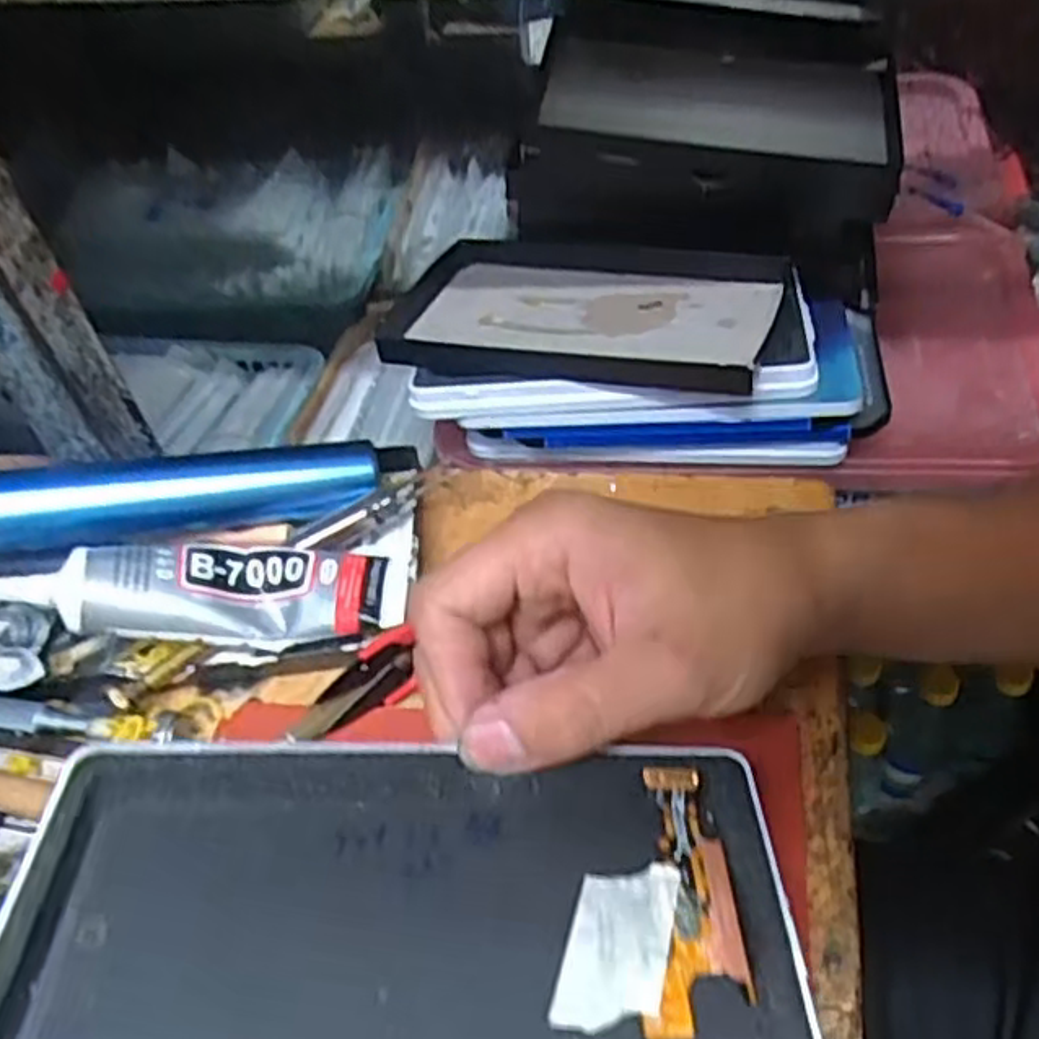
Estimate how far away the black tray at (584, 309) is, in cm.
45.4
